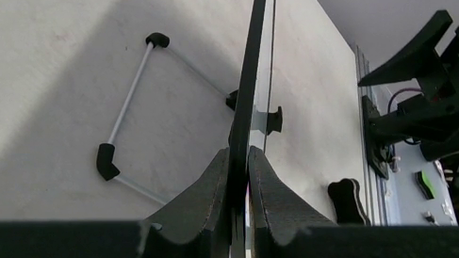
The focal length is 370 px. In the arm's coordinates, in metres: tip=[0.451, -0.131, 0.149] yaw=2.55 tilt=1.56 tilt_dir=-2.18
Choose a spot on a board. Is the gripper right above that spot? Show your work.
Board: pixel (260, 52)
Going straight down, the gripper lands at: (74, 238)
Gap right in the picture ≈ -0.010 m (measured parallel to the ground, though from here the point appears right of the landing spot)
Gap up in the picture ≈ 0.038 m
Picture right, in the arm's axes = (cos(yaw), sin(yaw)) = (cos(2.55), sin(2.55)) = (-0.830, 0.558)
Picture up, in the arm's axes = (-sin(yaw), cos(yaw)) = (-0.558, -0.830)
Move = gap right × picture right + gap up × picture up = -0.010 × (-0.830, 0.558) + 0.038 × (-0.558, -0.830) = (-0.013, -0.037) m
Goal = tip + move = (0.451, -0.131) + (-0.013, -0.037) = (0.438, -0.168) m
Length of the move = √((-0.013)² + (-0.037)²) = 0.039 m
Lined up (within 0.02 m)? 0.039 ≥ 0.02, so no
